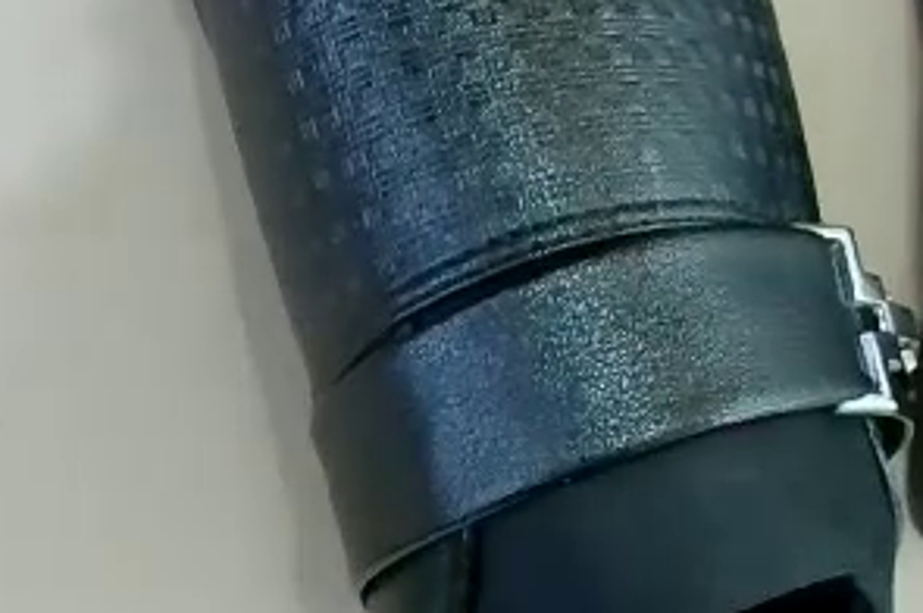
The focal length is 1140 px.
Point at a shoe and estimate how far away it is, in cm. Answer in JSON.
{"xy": [602, 370], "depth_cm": 11.5}
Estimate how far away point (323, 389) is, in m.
0.14
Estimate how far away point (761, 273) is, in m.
0.12
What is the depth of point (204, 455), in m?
0.20
